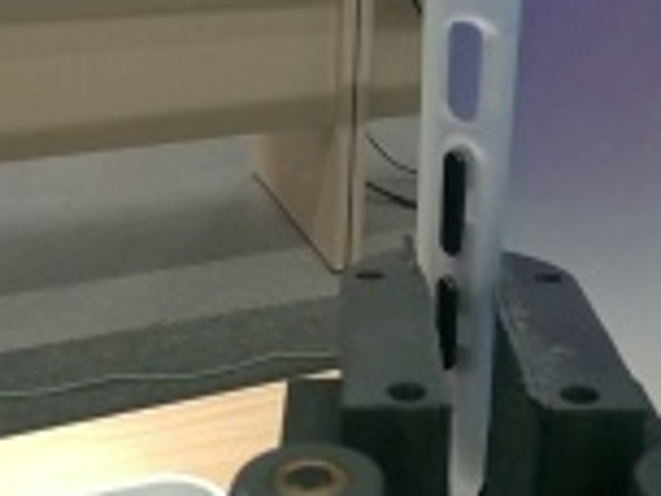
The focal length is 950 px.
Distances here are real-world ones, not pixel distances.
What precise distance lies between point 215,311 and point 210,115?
0.378 m

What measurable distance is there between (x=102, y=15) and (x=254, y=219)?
29.19 inches

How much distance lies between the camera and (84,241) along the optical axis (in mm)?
2096

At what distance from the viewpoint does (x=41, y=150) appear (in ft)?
5.442

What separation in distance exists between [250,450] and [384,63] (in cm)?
142.8

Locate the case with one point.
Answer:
(637, 115)

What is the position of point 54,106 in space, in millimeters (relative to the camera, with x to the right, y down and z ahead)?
(-469, -240, 1636)

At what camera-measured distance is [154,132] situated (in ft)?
5.716

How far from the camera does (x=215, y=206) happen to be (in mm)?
2291

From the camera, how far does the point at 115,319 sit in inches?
71.61

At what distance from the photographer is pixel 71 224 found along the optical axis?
218.0cm

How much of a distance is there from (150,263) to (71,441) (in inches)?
60.30

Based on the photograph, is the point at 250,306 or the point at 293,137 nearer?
the point at 250,306

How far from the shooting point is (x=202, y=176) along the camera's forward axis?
2.446m

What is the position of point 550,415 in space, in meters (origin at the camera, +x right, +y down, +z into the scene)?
(0.018, 0.014, 0.076)

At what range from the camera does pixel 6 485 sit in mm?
480

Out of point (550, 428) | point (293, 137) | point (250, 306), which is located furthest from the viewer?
point (293, 137)

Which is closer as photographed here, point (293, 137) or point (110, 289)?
point (110, 289)
